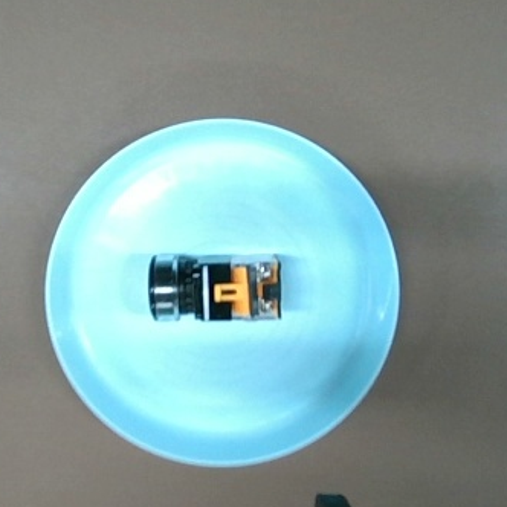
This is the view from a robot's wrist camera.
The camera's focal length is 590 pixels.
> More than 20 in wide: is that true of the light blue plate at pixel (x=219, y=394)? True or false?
false
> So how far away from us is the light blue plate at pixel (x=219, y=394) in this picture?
about 13.2 in
